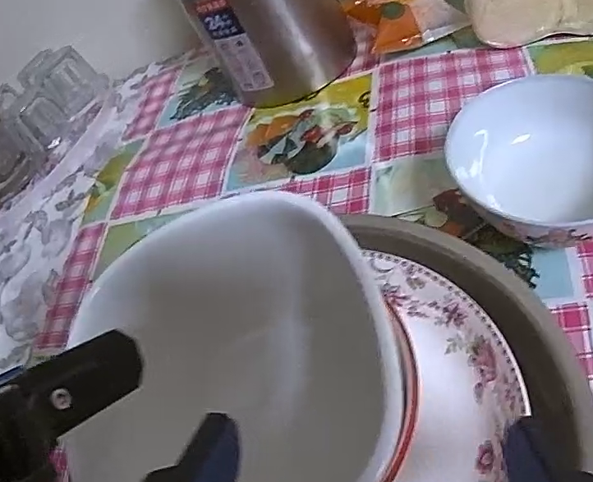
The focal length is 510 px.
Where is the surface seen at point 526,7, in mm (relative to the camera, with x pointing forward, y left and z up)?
(332, -170, 186)

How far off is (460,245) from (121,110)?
0.506m

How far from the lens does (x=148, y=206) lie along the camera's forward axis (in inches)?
16.91

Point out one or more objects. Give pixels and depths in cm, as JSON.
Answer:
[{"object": "pale blue round bowl", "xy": [555, 153], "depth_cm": 26.3}, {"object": "orange packet", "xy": [400, 6], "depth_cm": 39.1}, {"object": "floral plate", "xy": [464, 448], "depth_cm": 18.0}]

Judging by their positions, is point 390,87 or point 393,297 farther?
point 390,87

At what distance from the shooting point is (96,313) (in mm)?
162

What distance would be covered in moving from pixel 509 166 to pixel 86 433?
250 mm

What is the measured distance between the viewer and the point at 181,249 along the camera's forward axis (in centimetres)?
16.6

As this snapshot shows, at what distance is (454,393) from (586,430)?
0.061 meters

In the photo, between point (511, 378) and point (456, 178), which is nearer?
point (511, 378)

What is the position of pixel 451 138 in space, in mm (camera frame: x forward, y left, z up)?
(254, -80, 55)

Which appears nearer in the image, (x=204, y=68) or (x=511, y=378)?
(x=511, y=378)

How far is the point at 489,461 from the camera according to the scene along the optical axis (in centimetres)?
16.9

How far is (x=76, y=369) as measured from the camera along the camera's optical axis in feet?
0.384

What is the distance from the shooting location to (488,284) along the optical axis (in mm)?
194

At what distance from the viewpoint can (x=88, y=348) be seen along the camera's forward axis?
128mm

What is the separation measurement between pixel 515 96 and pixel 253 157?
0.213m

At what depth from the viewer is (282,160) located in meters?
0.387
